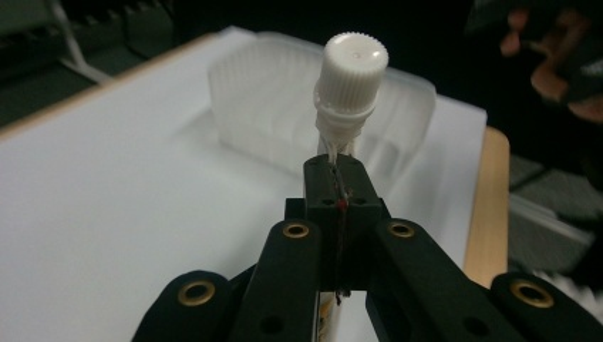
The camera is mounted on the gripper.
**Tell me the distance from the viewpoint to pixel [353, 124]. Report lengths in centimetres. Return JSON.**
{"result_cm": 8.5}

**So how far is pixel [353, 124] from pixel [97, 230], in centimetres? Return JSON.**
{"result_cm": 28.9}

**What is the depth value of pixel [474, 126], in centimetres? Return JSON.**
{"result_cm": 46.7}

**Which has more distance from the camera: pixel [73, 24] or pixel [68, 36]? Return JSON.**
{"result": "pixel [73, 24]"}

